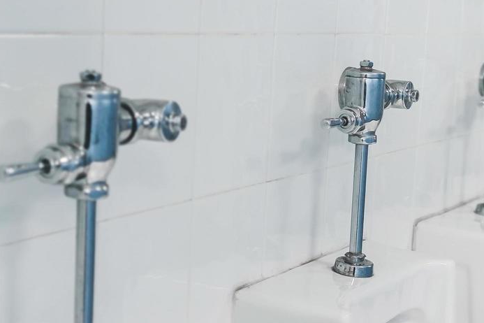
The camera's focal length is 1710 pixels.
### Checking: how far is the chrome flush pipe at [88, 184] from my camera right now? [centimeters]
Close to 173.2 centimeters.

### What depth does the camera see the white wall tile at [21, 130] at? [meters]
About 1.775 meters.

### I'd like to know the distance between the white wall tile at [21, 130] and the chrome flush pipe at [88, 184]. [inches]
4.1 inches or so.

